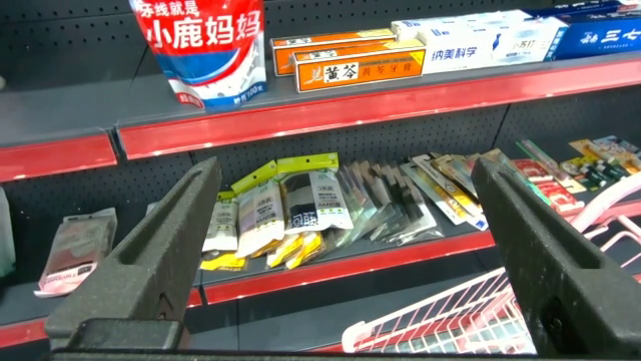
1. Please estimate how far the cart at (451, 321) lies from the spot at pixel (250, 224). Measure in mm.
652
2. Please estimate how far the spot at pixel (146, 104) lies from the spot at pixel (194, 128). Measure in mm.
88
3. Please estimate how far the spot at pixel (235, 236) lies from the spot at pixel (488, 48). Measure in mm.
587
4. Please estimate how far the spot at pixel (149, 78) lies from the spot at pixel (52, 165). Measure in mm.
182
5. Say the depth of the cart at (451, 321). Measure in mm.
950
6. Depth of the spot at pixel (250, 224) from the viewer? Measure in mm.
732
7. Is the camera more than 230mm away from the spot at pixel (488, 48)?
yes
